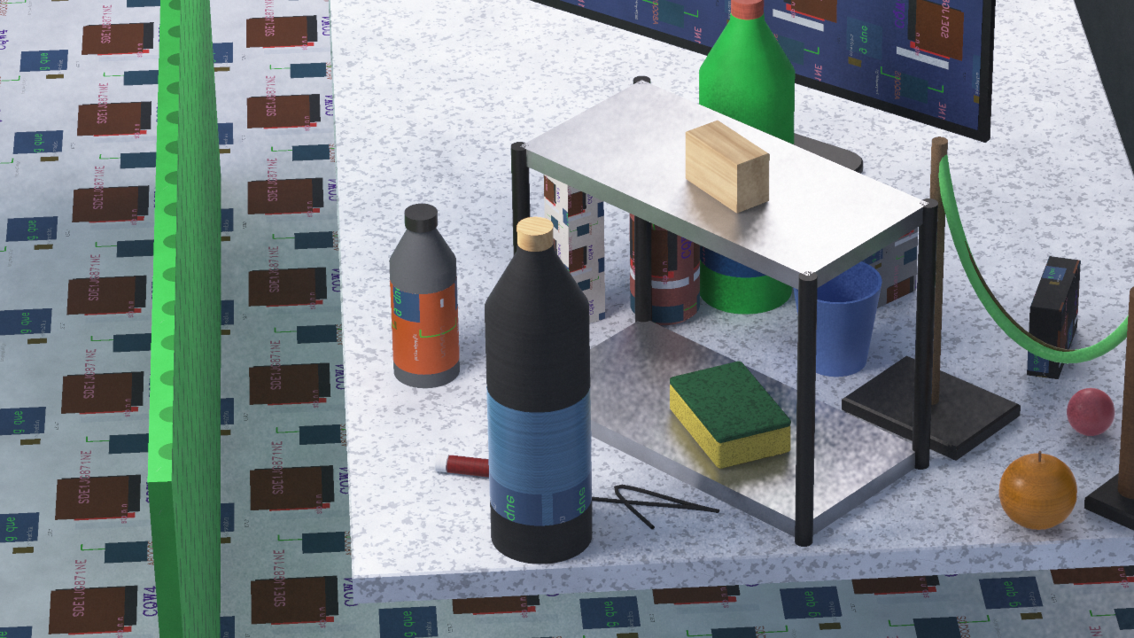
Question: farther from camera: the sponge at 730,415 or the spot at 270,445?
Answer: spot at 270,445

Question: Tell me the distance from the viewpoint to the block at 727,166. Use metres. Roughly is fine.
Answer: 3.8

Question: Let me know whether the ball at 1091,411 is farther from the camera than 2 metres.
Answer: yep

Question: Give the depth of the cup at 845,320 relative to the camera. Use metres. Roughly is fine.
Answer: 4.1

Question: Along the viewing direction, how far away is the spot at 920,431 in metres? Roughly is fine.
Answer: 3.9

